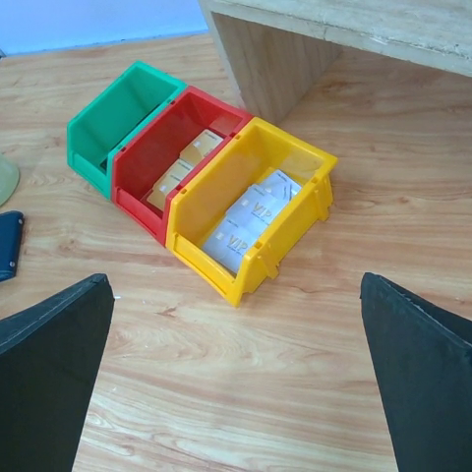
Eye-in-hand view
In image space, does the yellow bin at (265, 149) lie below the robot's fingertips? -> no
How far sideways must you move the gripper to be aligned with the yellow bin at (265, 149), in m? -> right: 0.040 m
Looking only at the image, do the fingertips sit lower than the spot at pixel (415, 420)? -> no
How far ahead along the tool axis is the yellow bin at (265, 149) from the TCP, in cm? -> 31.9 cm
